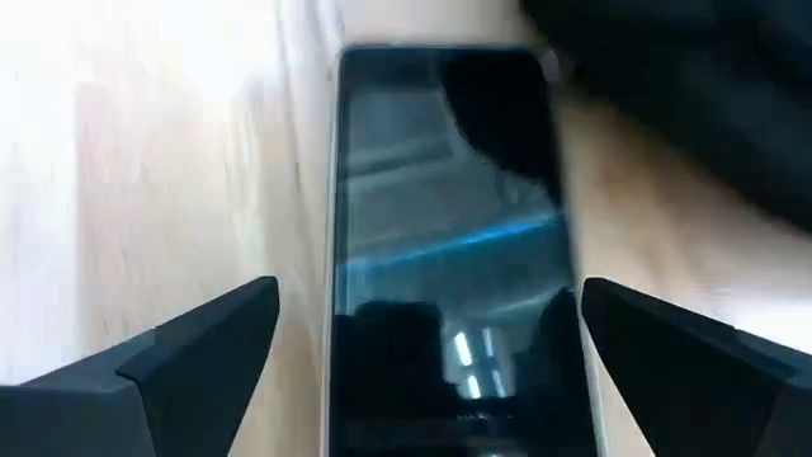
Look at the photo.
What does the arm have to do, in the gripper's frame, to bring its fingertips to the phone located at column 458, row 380 (inches)? Round it. Spell it out.
Zero inches to the right / one inch down / zero inches back

